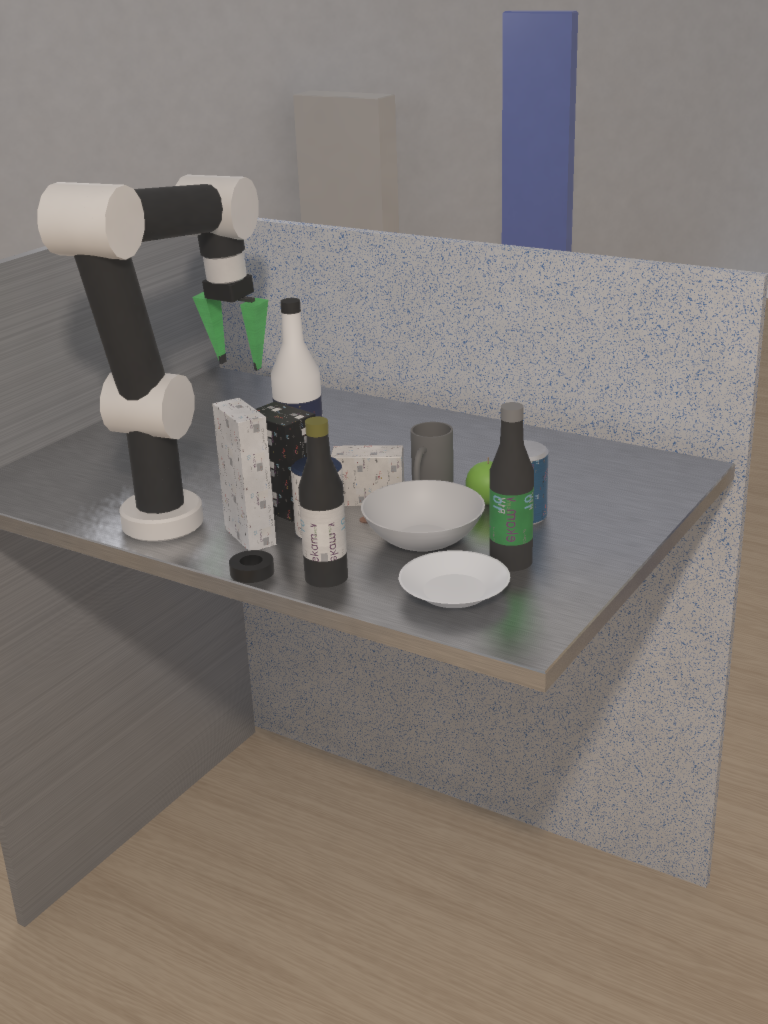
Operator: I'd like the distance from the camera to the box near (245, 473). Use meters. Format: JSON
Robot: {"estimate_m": 1.8}
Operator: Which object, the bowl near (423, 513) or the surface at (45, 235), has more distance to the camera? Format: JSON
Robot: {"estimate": "bowl near (423, 513)"}
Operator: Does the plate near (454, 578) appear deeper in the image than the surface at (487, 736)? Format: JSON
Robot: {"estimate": false}
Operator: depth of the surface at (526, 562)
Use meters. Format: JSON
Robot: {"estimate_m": 1.7}
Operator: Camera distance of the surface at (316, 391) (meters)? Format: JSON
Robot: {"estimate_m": 1.9}
